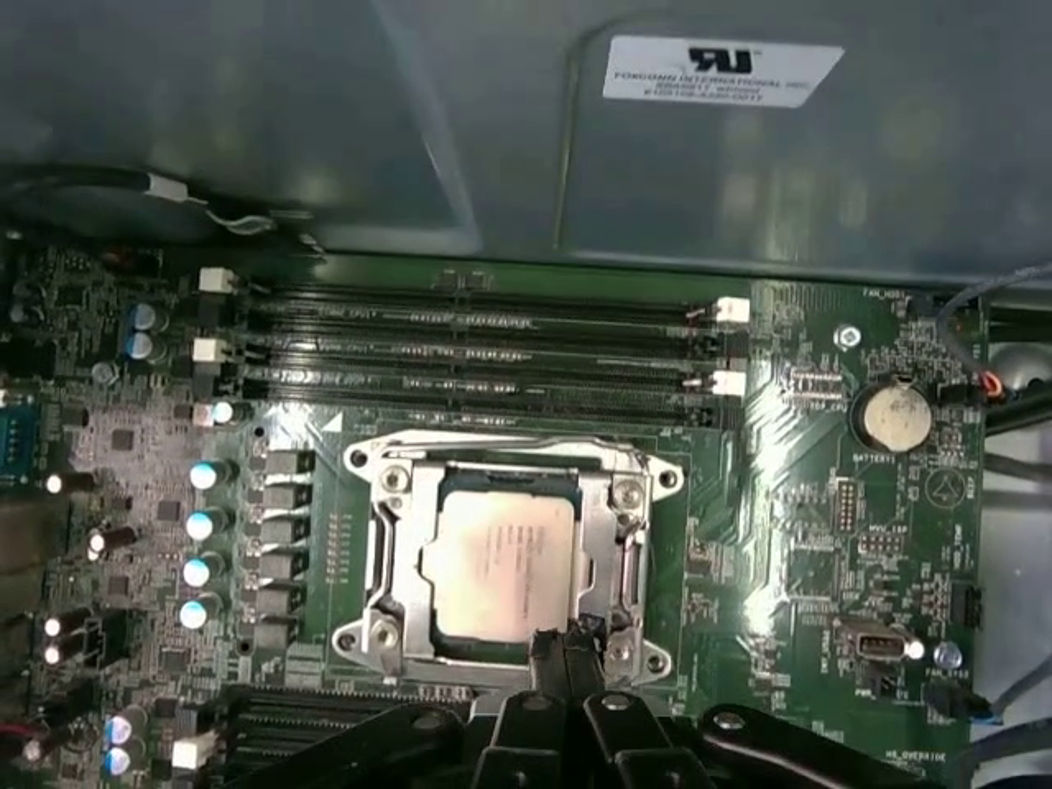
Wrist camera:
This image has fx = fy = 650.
(1) Next, the distance between the round silver battery at x=898, y=416 and the cpu at x=498, y=558.
Solution: About 12.7 cm.
(2) Could you tell me the width of the round silver battery?
Solution: About 2.3 cm.
